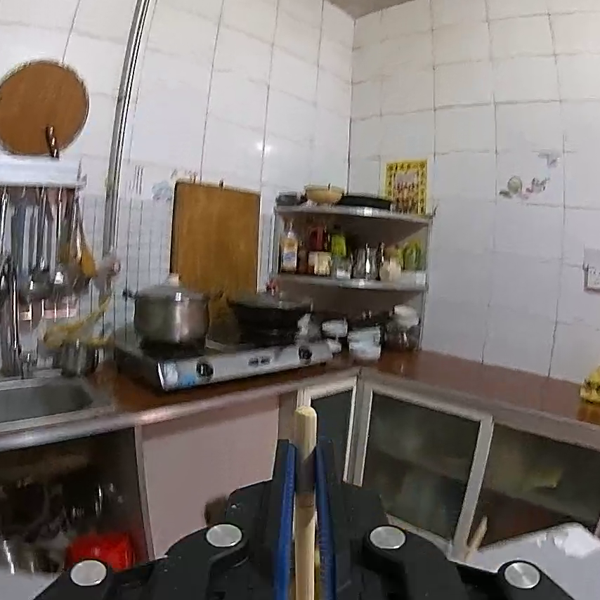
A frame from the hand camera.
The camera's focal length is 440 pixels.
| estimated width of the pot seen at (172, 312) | 23 cm |
